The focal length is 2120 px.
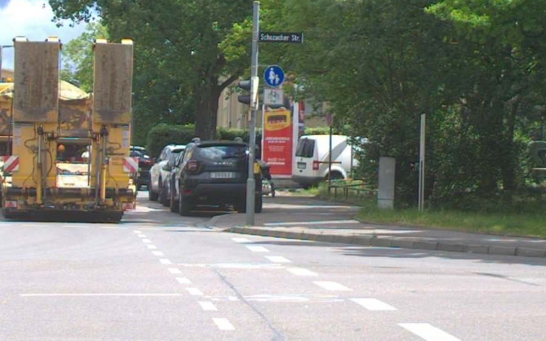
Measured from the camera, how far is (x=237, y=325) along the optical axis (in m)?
16.7

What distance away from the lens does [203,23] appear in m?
77.9

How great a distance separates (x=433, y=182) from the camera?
44312 mm

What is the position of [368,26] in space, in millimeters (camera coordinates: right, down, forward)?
(1988, -2980, 44324)

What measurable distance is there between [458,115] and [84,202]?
885 cm

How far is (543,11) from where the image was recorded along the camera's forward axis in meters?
37.1

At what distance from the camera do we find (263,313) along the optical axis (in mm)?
18090

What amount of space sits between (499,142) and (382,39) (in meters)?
3.49

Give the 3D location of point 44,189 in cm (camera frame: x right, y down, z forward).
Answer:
(-431, 35, 3983)

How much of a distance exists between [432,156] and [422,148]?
0.51 meters

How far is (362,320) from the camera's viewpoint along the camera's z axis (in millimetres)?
17631

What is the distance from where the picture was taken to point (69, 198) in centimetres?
4000

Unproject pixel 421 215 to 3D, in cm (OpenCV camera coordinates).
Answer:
(278, 84, 3988)

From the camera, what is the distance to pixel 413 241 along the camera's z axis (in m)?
32.5

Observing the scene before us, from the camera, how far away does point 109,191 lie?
4002cm
